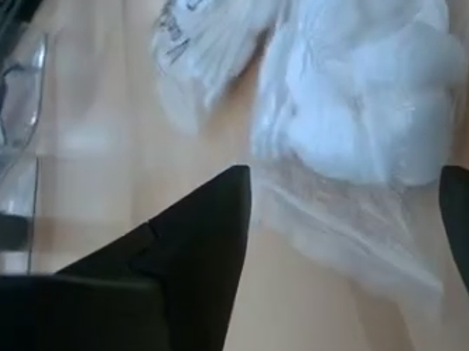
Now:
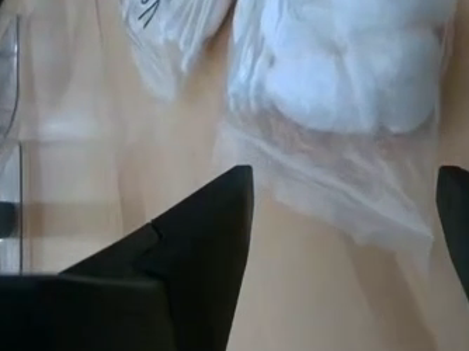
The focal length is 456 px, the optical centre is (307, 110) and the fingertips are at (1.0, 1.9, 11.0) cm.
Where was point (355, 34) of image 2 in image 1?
[373, 90]
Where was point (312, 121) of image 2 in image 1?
[330, 170]
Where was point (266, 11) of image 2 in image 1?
[291, 63]
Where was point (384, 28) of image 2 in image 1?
[400, 86]
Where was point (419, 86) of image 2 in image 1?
[431, 143]
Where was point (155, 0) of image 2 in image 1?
[184, 39]
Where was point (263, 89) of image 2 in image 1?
[285, 137]
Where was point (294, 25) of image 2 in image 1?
[316, 78]
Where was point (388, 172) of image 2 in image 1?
[400, 223]
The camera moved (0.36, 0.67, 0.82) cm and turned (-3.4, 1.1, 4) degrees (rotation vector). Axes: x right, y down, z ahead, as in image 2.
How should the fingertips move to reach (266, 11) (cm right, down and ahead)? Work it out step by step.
In image 1: (291, 63)
Lens distortion: small
Corrected for the turn = (291, 63) rotated by (3.4, -1.1, -4) degrees = (278, 37)
Disparity in y = 37 - 11 = 26 px
Pixels from centre = 37 - 110 = -73 px
Depth = (focal length · move down - pixels from centre · move ahead) / disparity = (456 · 0.67 - (-73) · 0.82) / 26 = (305.52 - (-59.86)) / 26 = 365.38 / 26 = 14.1 cm
Right of the camera = (x - centre x) · depth / focal length = (266 - 307) · 14.1 / 456 = -1.3 cm
Down from the camera = (y - centre y) · depth / focal length = (11 - 110) · 14.1 / 456 = -3.1 cm
Offset = (right, down, depth) - fingertips = (-1.3, -3.1, 14.1) - (1.0, 1.9, 11.0) = (-2.3, -5.0, 3.1) cm
Would the fingertips close on that exact spot? no
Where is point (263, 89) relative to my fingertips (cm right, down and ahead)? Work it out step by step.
In image 1: (285, 137)
Lens distortion: small
Corrected for the turn = (285, 137) rotated by (3.4, -1.1, -4) degrees = (277, 112)
Disparity in y = 112 - 89 = 23 px
Pixels from centre = 112 - 110 = 2 px
Depth = (focal length · move down - pixels from centre · move ahead) / disparity = (456 · 0.67 - 2 · 0.82) / 23 = (305.52 - 1.64) / 23 = 303.88 / 23 = 13.2 cm
Right of the camera = (x - centre x) · depth / focal length = (263 - 307) · 13.2 / 456 = -1.3 cm
Down from the camera = (y - centre y) · depth / focal length = (89 - 110) · 13.2 / 456 = -0.6 cm
Offset = (right, down, depth) - fingertips = (-1.3, -0.6, 13.2) - (1.0, 1.9, 11.0) = (-2.3, -2.5, 2.2) cm
Would the fingertips close on that exact spot? no
